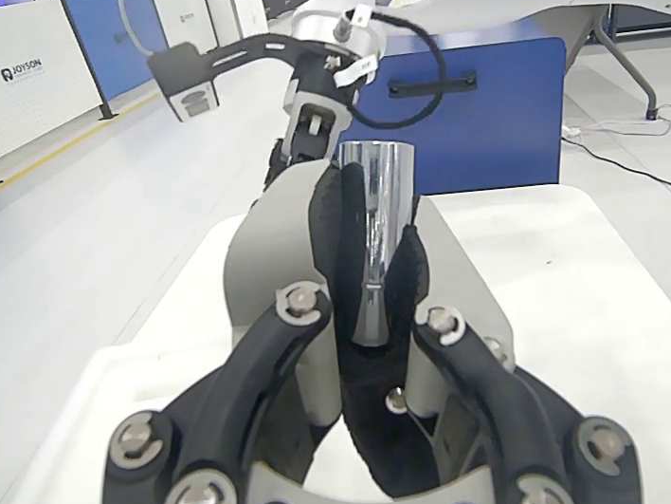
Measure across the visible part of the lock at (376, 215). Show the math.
Actual size ~ 4.9 cm
Endpoints: (376, 140), (376, 345)
Size in the image = 345 - 140 = 205 px
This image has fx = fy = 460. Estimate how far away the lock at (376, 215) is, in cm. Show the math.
Distance = focal length * actual size / size in the image = 460 * 4.9 / 205 = 11.0 cm
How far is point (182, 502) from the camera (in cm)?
6.0
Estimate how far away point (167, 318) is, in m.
0.543
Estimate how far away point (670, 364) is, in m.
0.392
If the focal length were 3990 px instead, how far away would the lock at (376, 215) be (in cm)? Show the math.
Distance = focal length * actual size / size in the image = 3990 * 4.9 / 205 = 95.4 cm
